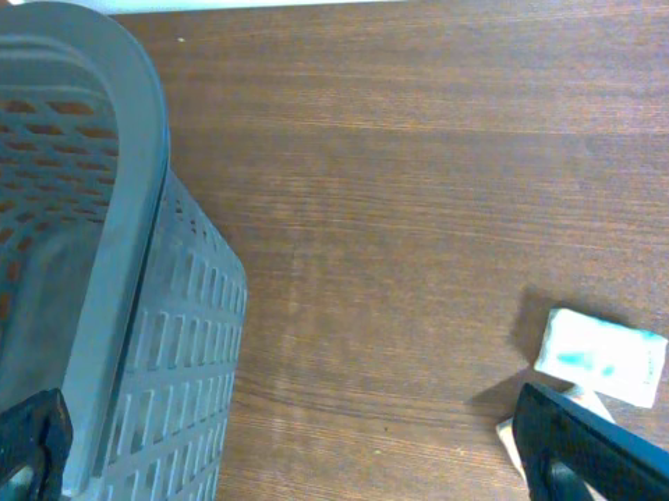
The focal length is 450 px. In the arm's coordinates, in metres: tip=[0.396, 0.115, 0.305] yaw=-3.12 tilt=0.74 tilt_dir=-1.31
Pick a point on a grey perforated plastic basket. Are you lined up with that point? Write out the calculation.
Grey perforated plastic basket: pixel (48, 273)
Spot straight below the gripper: (370, 380)
Gap right in the image ≈ -0.315 m
Gap up in the image ≈ 0.100 m
Image right, in the arm's axes = (cos(yaw), sin(yaw)) = (cos(-3.12), sin(-3.12)) = (-1.000, -0.022)
Image up, in the arm's axes = (-sin(yaw), cos(yaw)) = (0.022, -1.000)
Move = gap right × image right + gap up × image up = -0.315 × (-1.000, -0.022) + 0.100 × (0.022, -1.000) = (0.317, -0.093) m
Goal = tip + move = (0.396, 0.115) + (0.317, -0.093) = (0.713, 0.022) m
Distance to move = √(0.317² + (-0.093)²) = 0.330 m
Lined up (within 0.02 m)? 0.330 ≥ 0.02, so no
